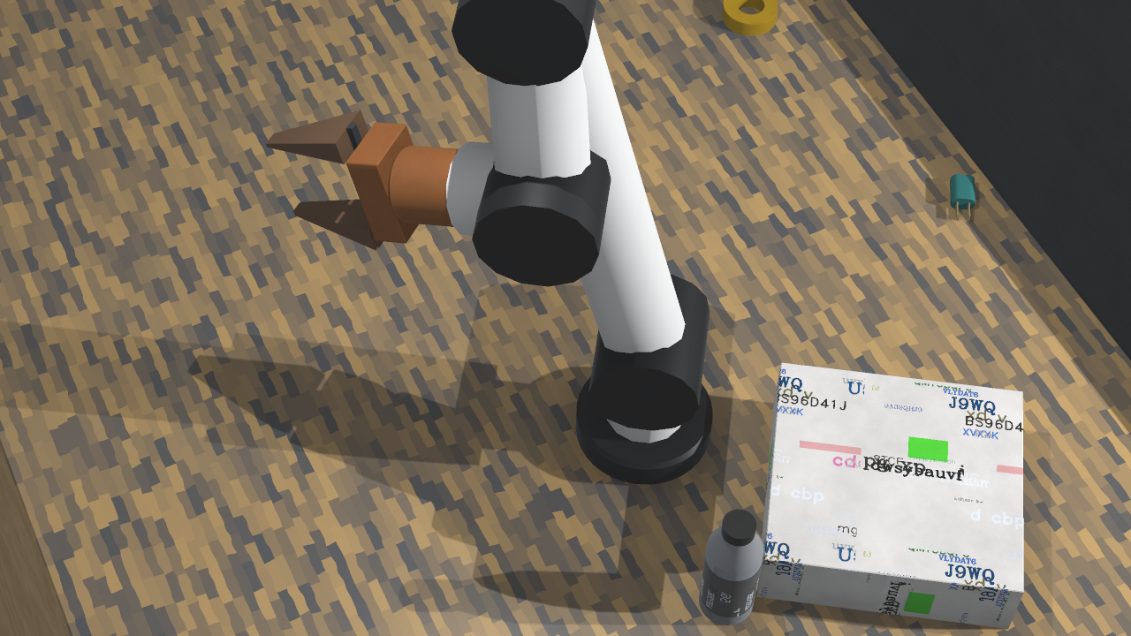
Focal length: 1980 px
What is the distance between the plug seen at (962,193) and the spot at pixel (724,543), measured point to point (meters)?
Roughly 0.58 metres.
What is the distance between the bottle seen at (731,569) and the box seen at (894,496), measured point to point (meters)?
Roughly 0.19 metres.
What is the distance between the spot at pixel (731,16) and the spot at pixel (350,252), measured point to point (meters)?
Roughly 0.53 metres.
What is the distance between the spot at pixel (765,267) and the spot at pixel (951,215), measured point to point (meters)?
Roughly 0.22 metres.
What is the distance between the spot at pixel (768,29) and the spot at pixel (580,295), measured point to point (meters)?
Roughly 0.44 metres.
